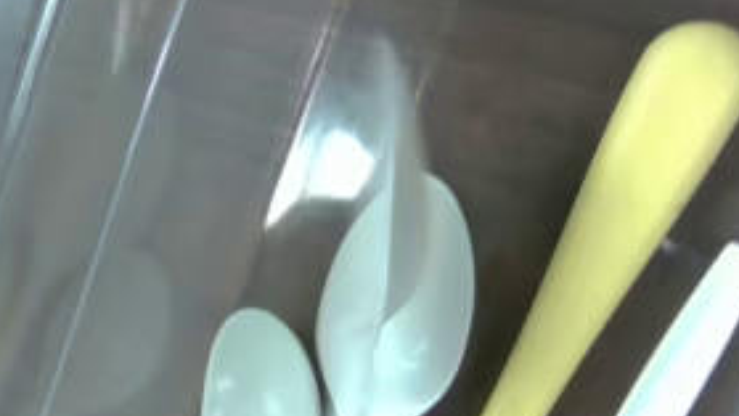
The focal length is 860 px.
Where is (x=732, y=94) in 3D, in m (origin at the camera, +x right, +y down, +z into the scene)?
(0.076, -0.024, 0.202)

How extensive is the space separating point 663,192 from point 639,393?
4.5 cm

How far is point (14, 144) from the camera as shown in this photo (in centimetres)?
26.0

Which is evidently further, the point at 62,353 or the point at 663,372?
the point at 62,353

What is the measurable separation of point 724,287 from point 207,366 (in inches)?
5.06

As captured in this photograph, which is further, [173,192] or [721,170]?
[173,192]

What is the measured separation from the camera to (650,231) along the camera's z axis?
0.679 feet

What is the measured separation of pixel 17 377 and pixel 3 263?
0.037 metres

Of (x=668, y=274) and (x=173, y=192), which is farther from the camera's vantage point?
(x=173, y=192)

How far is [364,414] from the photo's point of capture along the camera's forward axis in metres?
0.218

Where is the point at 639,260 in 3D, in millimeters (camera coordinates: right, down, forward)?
(59, 12, 208)

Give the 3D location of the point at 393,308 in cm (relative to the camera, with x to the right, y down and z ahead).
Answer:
(0.5, 2.5, 21.9)

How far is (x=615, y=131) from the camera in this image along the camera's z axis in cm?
20.6

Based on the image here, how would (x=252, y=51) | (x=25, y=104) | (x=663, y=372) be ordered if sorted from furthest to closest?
(x=25, y=104) → (x=252, y=51) → (x=663, y=372)

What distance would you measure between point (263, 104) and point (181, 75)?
0.028m

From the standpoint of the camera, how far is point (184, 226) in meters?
0.242

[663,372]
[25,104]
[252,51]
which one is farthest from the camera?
[25,104]

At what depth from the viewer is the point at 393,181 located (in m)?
0.225

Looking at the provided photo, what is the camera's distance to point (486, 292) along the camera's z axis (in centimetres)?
21.8

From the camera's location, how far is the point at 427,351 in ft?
0.717

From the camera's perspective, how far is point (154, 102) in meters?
0.246

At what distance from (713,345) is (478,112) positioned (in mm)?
73

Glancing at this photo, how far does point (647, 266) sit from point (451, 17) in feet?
0.246
